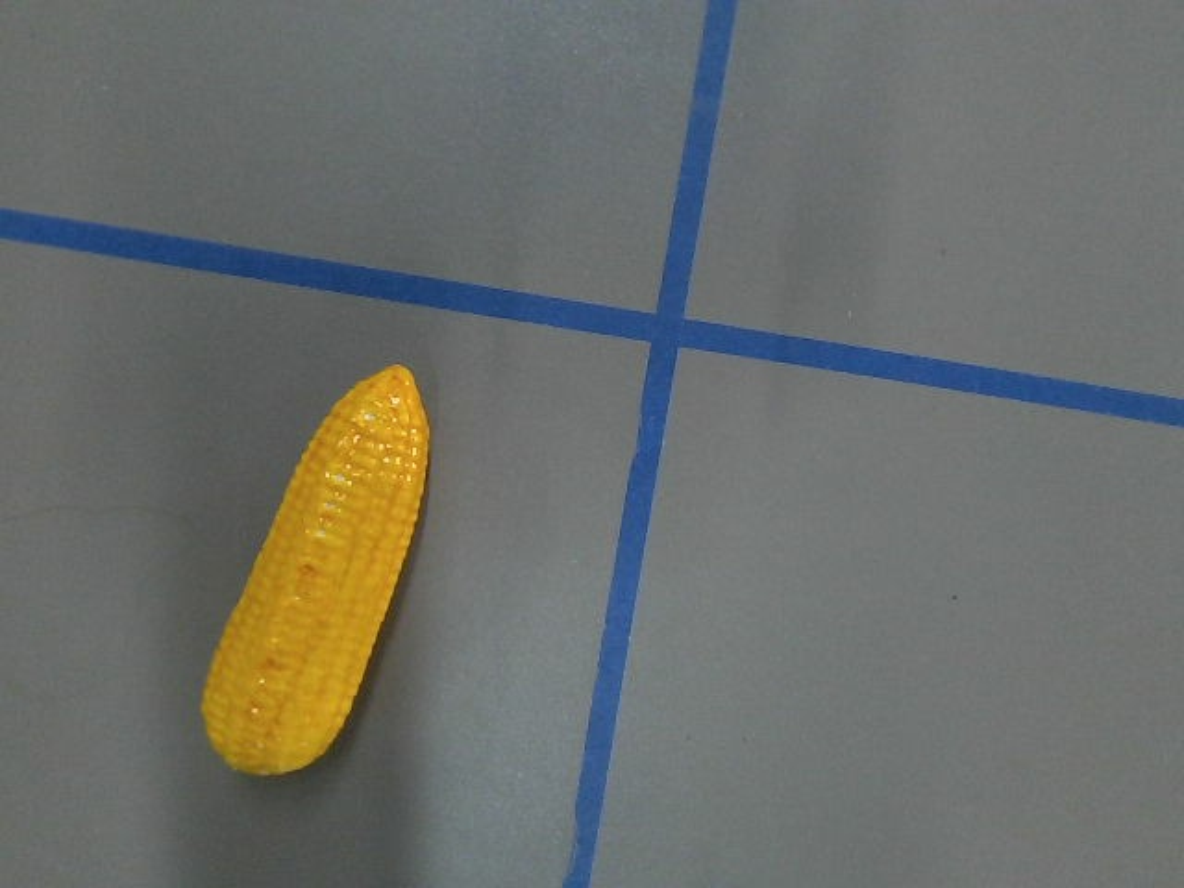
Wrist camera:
Is the width of the corn above 2.8 inches? Return a boolean. -> False
